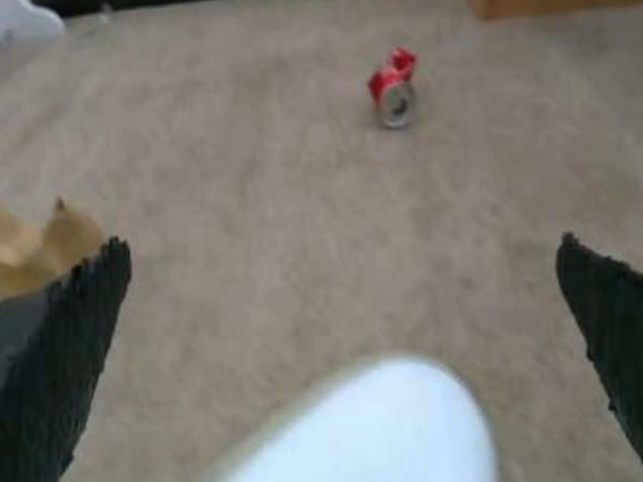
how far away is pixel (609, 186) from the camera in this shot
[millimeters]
605 millimetres

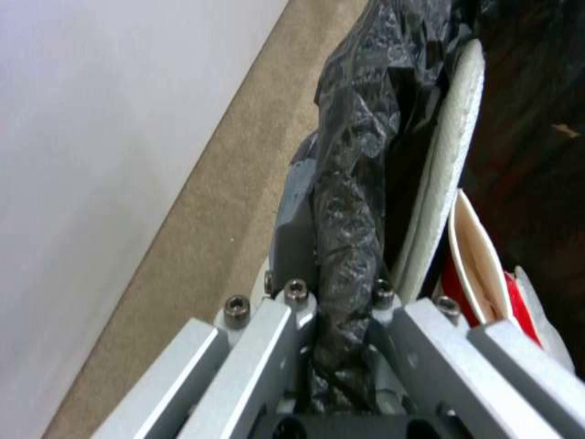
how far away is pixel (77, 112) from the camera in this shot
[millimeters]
311 millimetres

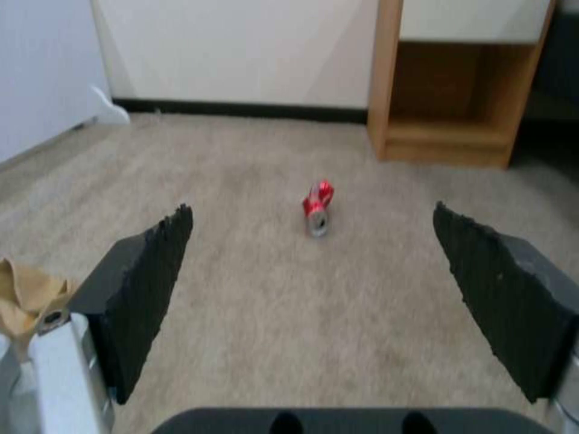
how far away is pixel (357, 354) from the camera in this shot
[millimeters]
439 millimetres

